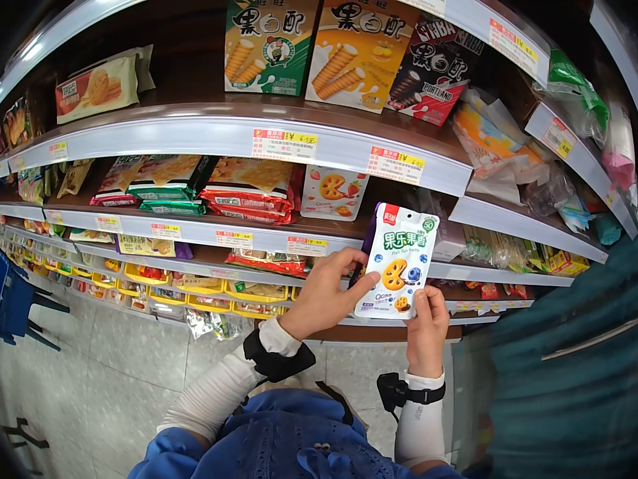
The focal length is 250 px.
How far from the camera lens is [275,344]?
24.9cm

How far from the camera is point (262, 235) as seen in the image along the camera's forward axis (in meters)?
0.39

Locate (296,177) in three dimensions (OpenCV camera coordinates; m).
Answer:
(-0.035, -0.096, 0.367)

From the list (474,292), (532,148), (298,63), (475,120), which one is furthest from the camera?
(474,292)

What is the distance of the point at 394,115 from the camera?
0.28m

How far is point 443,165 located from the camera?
246mm

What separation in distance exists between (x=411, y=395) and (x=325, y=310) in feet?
0.67

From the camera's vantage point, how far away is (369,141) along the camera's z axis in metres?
0.23

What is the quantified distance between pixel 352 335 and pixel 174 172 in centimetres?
125.8

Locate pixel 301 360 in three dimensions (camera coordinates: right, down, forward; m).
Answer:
(-0.025, 0.164, 0.304)

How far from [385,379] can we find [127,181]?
1.820 feet

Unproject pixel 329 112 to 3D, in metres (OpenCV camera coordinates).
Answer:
(0.012, -0.153, 0.267)

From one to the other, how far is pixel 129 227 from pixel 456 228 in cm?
65.5

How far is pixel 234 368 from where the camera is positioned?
0.813 ft

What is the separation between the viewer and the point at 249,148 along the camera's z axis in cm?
23.0

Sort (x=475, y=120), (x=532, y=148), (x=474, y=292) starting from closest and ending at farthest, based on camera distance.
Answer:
(x=475, y=120) → (x=532, y=148) → (x=474, y=292)

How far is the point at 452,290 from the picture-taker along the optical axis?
0.71 meters

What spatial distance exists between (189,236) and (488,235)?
0.63 metres

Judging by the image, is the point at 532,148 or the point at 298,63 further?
the point at 532,148

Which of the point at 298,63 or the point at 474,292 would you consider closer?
the point at 298,63

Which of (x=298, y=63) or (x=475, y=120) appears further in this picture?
(x=475, y=120)

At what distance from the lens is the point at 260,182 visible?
0.33 meters

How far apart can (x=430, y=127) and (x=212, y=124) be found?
279 millimetres
